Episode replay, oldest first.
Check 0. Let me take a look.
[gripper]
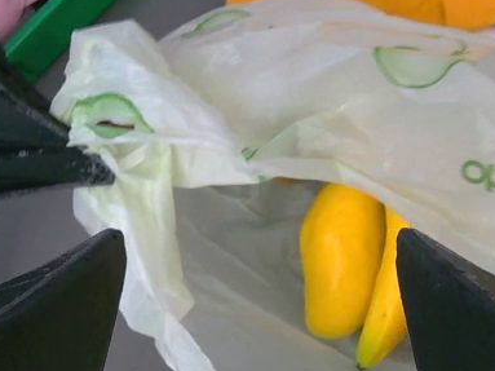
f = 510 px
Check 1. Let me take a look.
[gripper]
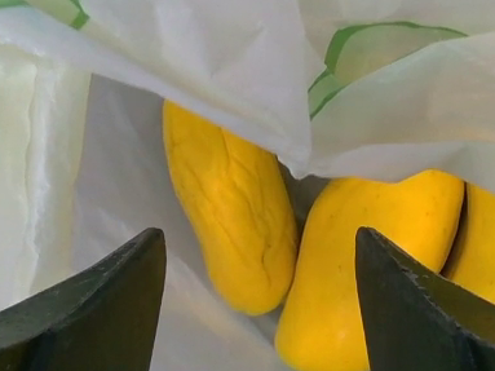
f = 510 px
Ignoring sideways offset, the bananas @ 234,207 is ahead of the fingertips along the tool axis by 0.048 m.
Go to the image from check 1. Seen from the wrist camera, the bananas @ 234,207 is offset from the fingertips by 0.012 m to the left.
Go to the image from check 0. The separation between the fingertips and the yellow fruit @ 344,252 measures 0.215 m.
